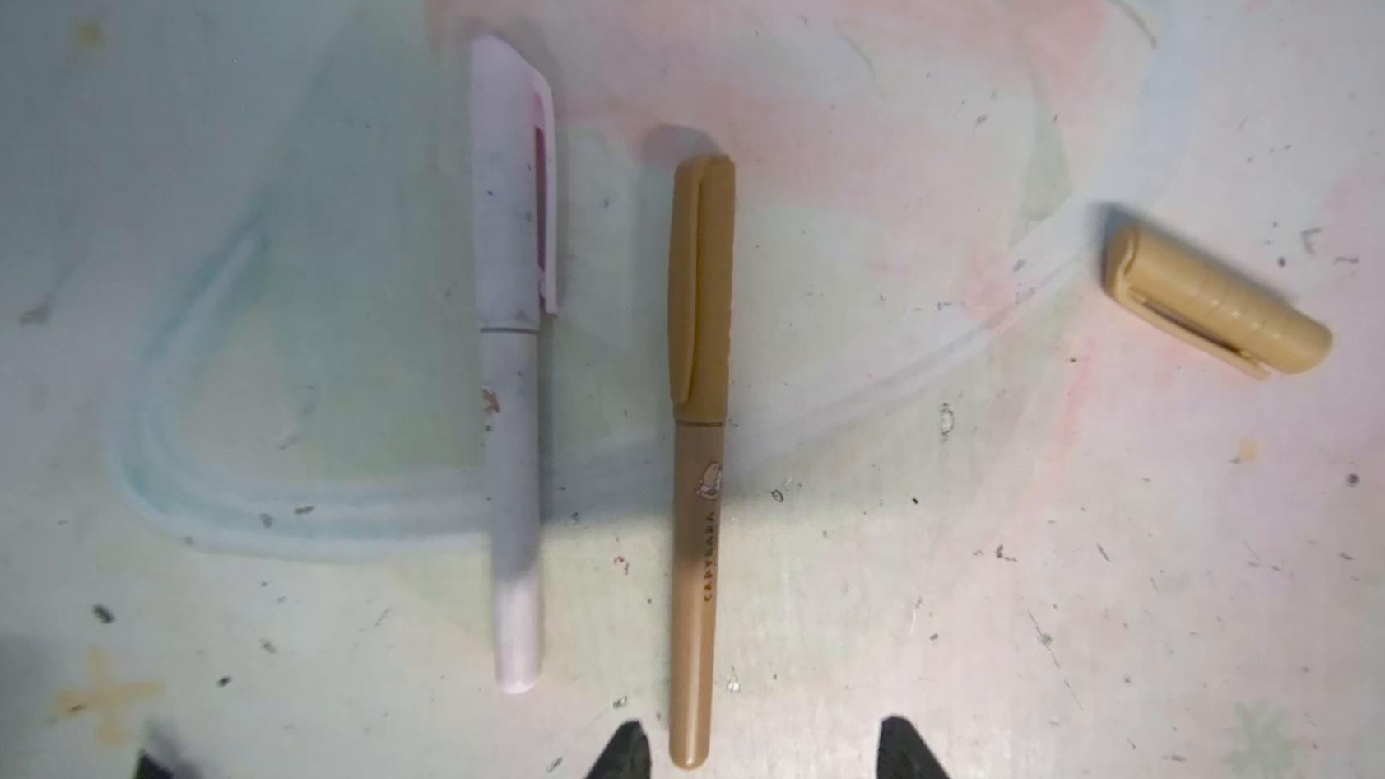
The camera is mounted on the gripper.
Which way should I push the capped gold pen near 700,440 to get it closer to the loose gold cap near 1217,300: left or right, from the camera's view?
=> right
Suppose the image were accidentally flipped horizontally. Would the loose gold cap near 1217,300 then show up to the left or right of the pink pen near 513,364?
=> left
